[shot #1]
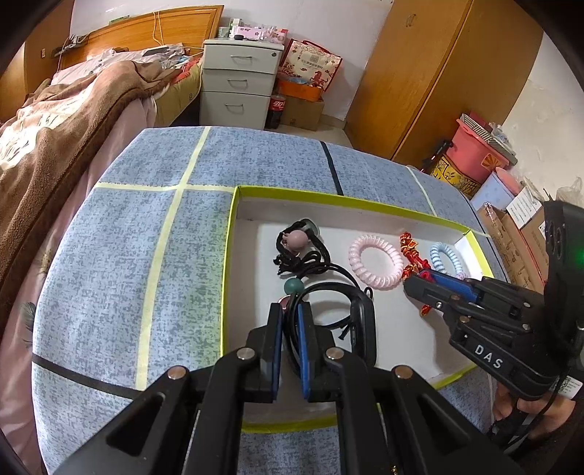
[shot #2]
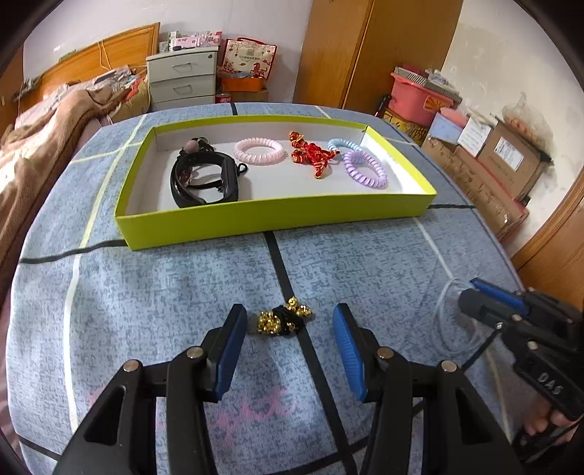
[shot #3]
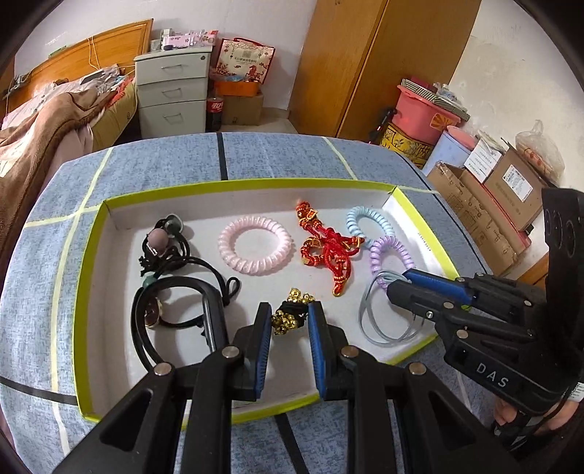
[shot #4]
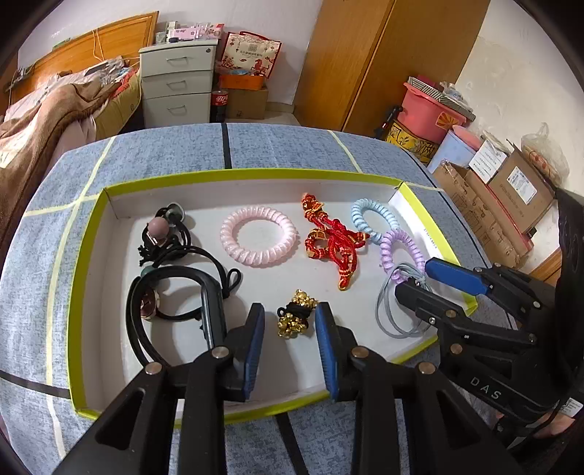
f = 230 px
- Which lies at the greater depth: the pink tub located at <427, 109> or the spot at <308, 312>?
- The pink tub located at <427, 109> is more distant.
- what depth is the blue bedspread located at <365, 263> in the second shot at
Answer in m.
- Its depth is about 0.160 m.
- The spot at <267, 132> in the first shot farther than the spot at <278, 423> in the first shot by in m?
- Estimated 0.188 m.
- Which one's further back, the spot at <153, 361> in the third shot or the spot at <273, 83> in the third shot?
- The spot at <273, 83> in the third shot is more distant.
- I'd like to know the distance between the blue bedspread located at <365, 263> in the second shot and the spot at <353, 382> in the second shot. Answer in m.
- Roughly 0.102 m in a straight line.
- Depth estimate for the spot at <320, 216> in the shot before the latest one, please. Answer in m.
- Looks like 0.201 m.
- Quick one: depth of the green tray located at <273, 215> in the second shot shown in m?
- Roughly 0.148 m.
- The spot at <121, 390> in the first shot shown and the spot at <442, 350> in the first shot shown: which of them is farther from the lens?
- The more distant is the spot at <442, 350> in the first shot shown.
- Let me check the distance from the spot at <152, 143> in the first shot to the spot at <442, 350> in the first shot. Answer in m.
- Estimated: 0.369 m.
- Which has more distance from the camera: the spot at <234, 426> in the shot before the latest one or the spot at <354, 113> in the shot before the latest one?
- Looks like the spot at <354, 113> in the shot before the latest one.
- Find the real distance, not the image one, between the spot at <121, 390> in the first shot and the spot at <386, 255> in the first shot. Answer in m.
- Looks like 0.227 m.
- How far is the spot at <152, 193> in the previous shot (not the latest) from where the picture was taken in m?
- It's 0.141 m away.
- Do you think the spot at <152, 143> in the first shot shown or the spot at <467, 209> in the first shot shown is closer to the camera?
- It's the spot at <152, 143> in the first shot shown.
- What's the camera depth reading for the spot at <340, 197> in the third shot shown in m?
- The camera is 0.205 m from the spot at <340, 197> in the third shot shown.
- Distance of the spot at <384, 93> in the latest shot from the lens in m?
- About 0.759 m from the camera.
